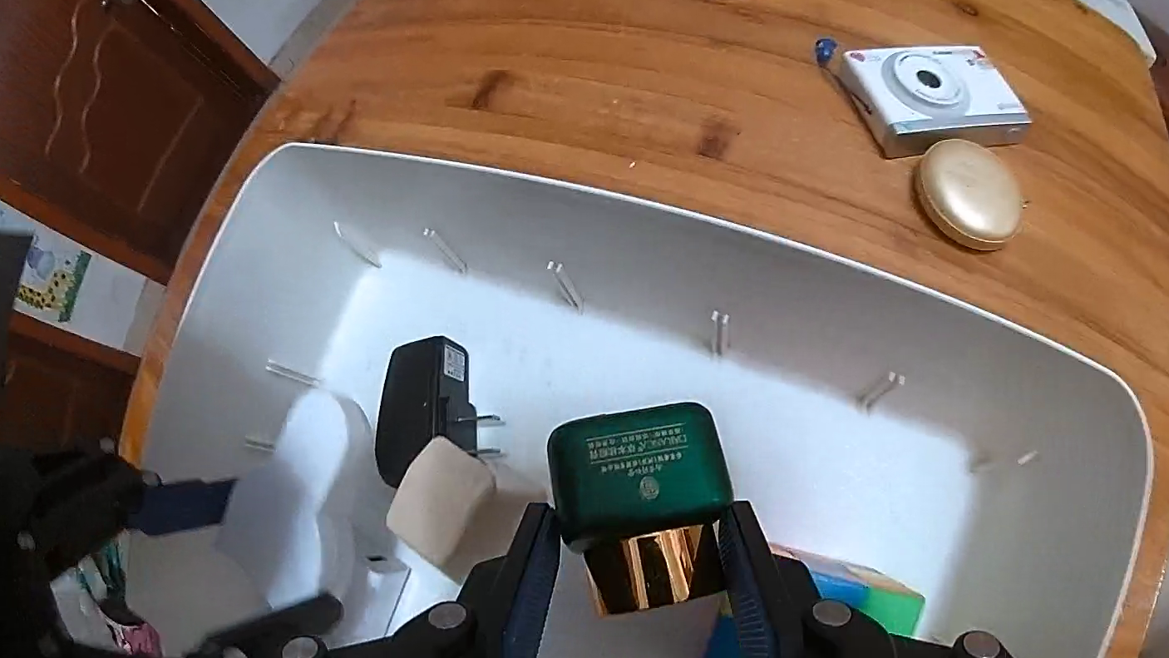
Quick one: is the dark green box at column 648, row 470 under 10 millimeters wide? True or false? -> False.
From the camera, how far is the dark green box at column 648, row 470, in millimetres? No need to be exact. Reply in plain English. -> Looks like 107 millimeters.
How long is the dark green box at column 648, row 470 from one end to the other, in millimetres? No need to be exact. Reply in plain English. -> 38 millimeters or so.
